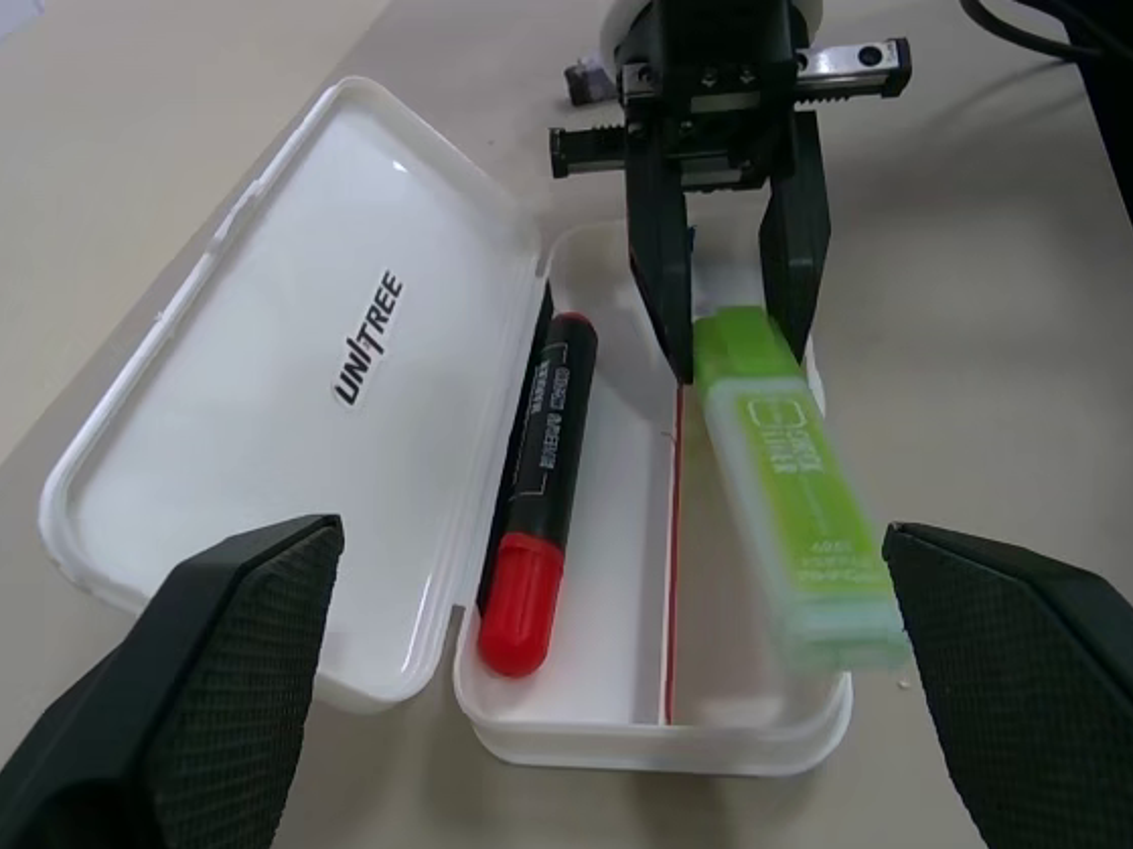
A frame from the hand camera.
Width-wise, the light-green highlighter at (797, 509) comes in at 2cm.
Measured from the camera, the red marker at (540, 497) is 22cm away.
